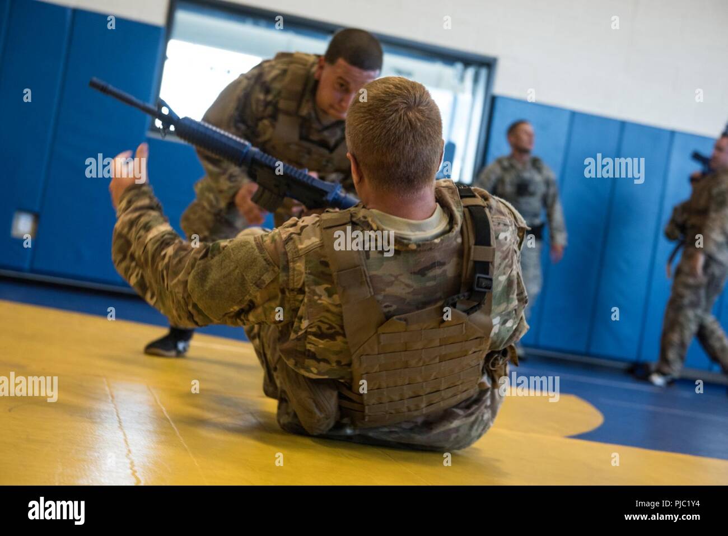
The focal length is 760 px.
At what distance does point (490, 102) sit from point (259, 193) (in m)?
4.58

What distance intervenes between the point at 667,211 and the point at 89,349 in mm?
5819

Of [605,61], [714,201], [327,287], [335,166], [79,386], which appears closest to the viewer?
[327,287]

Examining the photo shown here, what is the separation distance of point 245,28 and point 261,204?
4.12 meters

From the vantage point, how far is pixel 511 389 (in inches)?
171

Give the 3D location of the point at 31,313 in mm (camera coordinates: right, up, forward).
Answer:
(-1779, -243, 4078)

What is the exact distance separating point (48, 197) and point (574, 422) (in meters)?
4.55

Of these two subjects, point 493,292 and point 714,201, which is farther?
point 714,201

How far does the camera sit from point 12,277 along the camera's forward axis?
618 cm

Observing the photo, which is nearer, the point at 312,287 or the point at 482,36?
the point at 312,287

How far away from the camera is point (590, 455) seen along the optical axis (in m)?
2.78

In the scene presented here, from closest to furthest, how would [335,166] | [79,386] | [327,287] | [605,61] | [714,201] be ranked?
[327,287] → [79,386] → [335,166] → [714,201] → [605,61]

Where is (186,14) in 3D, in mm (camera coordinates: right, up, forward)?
(-1504, 2152, 6465)

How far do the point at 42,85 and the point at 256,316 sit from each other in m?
5.00

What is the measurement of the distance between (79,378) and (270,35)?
4.71m

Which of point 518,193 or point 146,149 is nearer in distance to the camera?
point 146,149

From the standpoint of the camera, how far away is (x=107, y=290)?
635cm

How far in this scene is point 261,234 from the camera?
1960 mm

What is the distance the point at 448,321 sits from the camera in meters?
1.97

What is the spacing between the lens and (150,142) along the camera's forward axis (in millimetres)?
6297

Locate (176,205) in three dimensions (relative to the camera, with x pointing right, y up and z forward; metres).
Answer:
(-1.56, 0.52, 6.36)

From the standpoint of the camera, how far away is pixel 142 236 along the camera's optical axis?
207 cm

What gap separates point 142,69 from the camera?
6.21 meters
